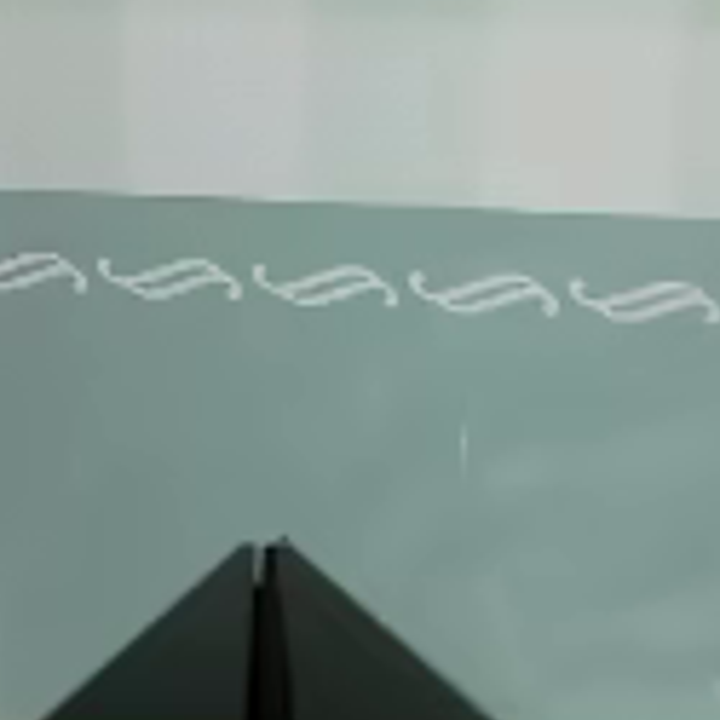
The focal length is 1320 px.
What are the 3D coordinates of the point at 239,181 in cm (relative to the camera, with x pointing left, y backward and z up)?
(2.9, -31.6, 4.3)

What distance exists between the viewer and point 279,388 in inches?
12.88

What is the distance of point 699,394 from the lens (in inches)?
12.82

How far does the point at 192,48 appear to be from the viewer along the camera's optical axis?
1.014 feet

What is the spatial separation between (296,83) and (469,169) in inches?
1.80

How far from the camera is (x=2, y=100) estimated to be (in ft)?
1.024

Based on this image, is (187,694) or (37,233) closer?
(187,694)

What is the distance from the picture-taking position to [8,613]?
1.127 feet

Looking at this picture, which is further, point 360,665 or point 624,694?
point 624,694

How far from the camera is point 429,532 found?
335 millimetres

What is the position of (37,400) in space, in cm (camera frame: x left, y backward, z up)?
(8.1, -32.9, -1.0)

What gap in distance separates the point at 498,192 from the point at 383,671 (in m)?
0.186

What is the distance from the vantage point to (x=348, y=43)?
0.309 m

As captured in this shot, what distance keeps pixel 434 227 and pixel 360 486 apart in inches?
2.66

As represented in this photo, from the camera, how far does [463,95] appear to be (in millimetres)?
311

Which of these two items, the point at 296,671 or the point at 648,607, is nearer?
the point at 296,671

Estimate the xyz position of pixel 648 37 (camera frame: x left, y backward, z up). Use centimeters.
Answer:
(-6.6, -30.8, 7.4)

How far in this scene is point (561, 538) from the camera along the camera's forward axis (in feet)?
1.095

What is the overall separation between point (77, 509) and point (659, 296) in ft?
0.505

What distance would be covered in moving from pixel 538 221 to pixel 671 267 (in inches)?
1.31

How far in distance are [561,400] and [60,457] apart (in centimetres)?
12.6
